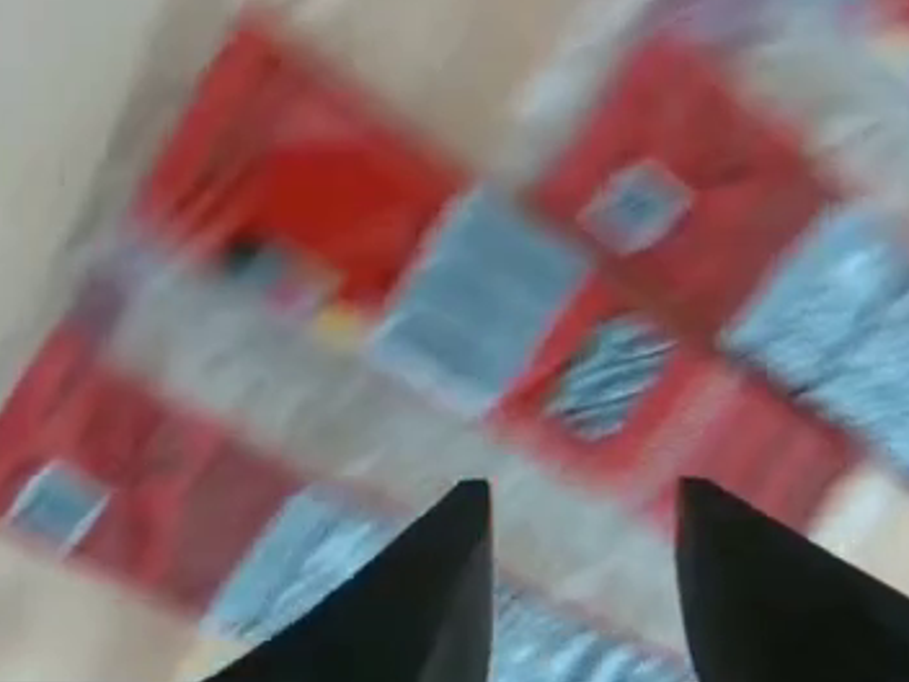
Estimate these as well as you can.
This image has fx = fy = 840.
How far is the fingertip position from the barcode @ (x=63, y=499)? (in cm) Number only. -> 10.5
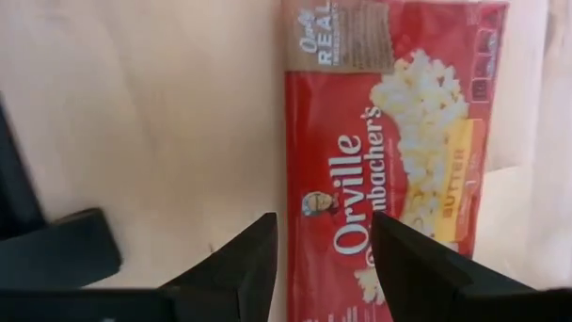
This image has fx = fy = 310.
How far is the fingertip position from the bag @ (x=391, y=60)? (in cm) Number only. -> 6.5
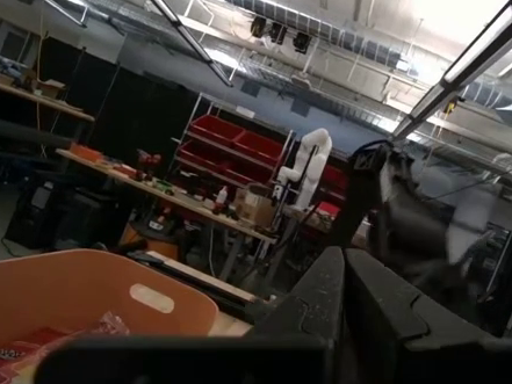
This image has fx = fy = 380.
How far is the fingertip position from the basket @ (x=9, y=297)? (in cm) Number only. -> 41.1
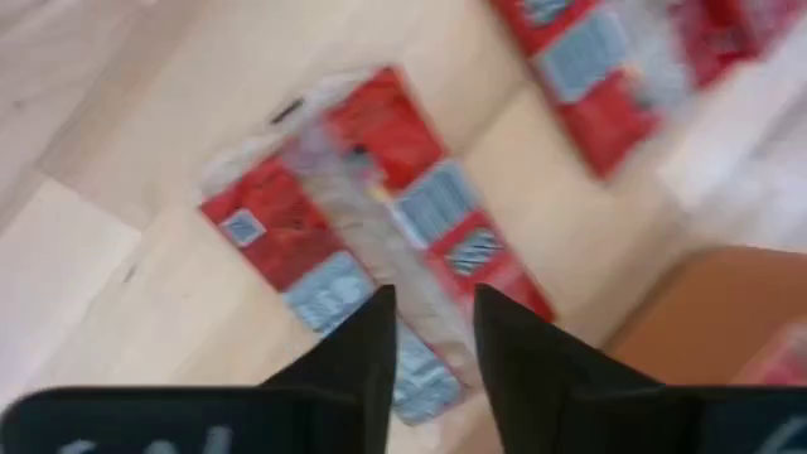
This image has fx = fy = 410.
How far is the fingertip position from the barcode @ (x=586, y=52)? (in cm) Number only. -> 14.9
